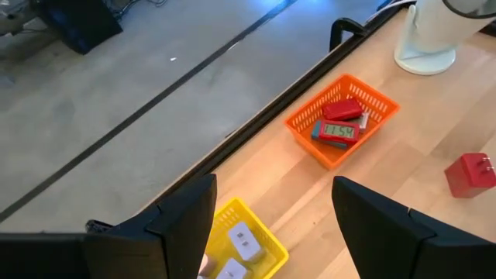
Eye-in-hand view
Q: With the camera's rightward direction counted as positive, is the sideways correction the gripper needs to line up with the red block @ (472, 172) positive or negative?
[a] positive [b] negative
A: [a]
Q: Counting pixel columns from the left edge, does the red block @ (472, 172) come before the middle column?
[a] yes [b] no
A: [b]
